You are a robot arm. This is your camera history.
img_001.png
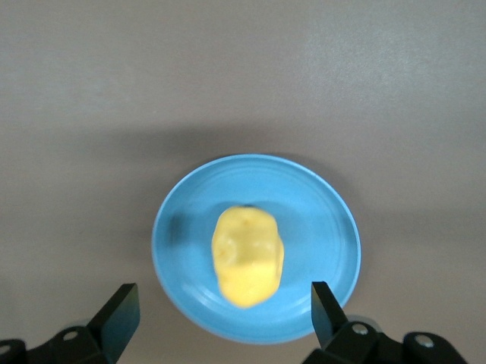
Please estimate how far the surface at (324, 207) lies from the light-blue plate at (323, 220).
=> 1.2 cm
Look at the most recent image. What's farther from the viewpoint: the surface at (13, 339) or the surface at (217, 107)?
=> It would be the surface at (217, 107).
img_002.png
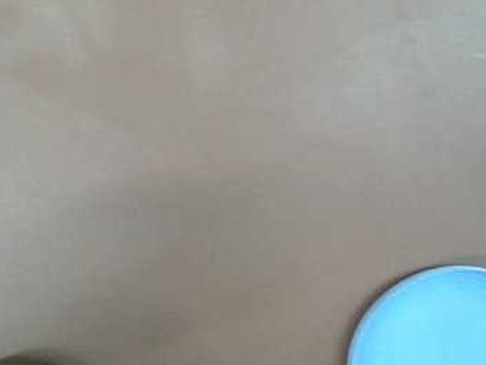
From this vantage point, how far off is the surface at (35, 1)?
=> Estimated at 50.2 cm.
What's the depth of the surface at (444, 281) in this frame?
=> Depth: 48.8 cm.
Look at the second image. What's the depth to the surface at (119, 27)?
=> 49.9 cm, roughly.
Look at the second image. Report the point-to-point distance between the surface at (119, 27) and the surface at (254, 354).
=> About 33.1 cm.
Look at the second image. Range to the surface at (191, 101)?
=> Estimated at 50.0 cm.
